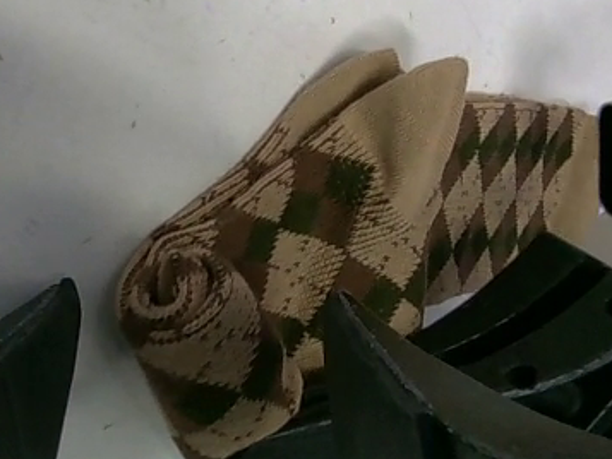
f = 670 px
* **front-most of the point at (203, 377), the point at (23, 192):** point at (23, 192)
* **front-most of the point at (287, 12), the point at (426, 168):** point at (287, 12)
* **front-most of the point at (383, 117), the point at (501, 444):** point at (501, 444)
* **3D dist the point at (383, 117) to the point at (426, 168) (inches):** 0.8
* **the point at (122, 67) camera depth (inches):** 5.5
